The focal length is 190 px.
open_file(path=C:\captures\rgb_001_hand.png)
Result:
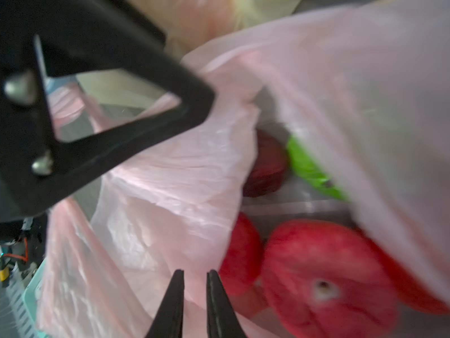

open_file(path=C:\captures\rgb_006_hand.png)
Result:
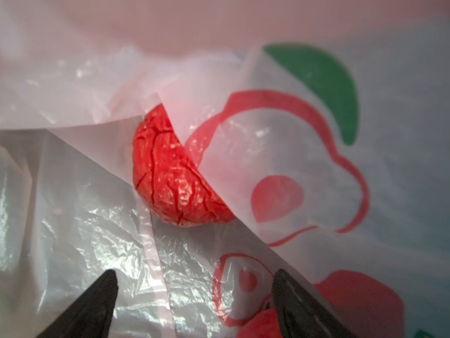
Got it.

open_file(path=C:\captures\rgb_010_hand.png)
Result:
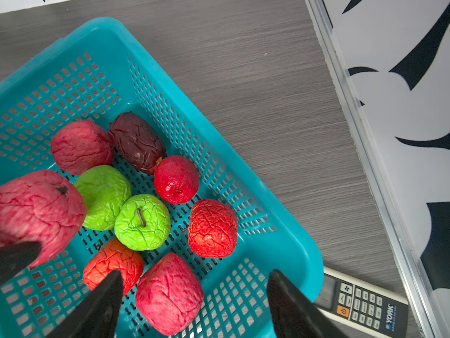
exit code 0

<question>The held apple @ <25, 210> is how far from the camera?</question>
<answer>Approximately 10.8 centimeters.</answer>
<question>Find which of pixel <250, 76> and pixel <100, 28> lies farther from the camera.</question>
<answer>Pixel <250, 76>.</answer>
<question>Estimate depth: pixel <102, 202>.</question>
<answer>Approximately 19.2 centimeters.</answer>
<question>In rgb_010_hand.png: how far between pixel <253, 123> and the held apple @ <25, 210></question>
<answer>Approximately 27.9 centimeters.</answer>
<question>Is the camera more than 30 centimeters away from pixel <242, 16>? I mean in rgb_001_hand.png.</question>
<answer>No.</answer>
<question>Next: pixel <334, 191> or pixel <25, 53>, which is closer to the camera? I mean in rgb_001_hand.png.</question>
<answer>Pixel <25, 53>.</answer>
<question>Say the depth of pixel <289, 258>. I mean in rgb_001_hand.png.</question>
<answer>Approximately 11.5 centimeters.</answer>
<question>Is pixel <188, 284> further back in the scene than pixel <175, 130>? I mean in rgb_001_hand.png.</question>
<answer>Yes.</answer>
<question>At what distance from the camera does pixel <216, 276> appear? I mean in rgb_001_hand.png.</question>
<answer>Approximately 8.5 centimeters.</answer>
